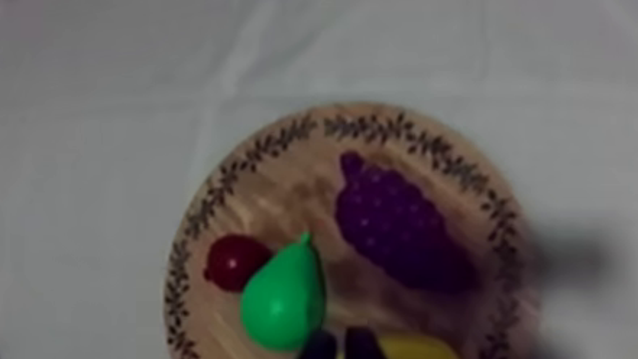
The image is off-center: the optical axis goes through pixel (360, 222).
x, y, z in cm of the pear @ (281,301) relative to the camera (x right, y down, z forward)?
=> (-5.4, 5.5, 38.4)
